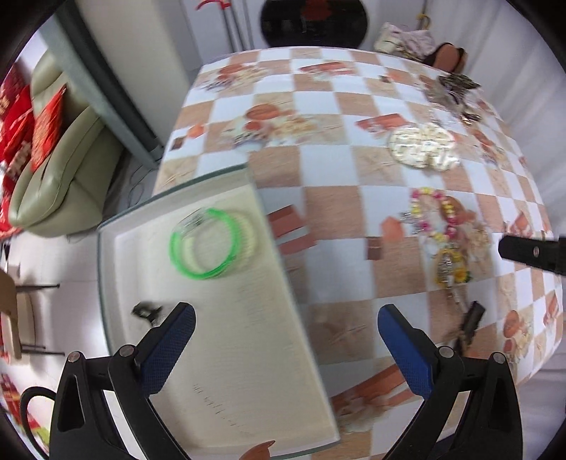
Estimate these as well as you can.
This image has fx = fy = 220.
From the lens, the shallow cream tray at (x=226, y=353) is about 0.188 metres away.
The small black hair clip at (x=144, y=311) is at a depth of 0.191 metres.
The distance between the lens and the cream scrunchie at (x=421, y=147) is 0.222 metres.
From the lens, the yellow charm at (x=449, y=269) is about 0.204 metres away.
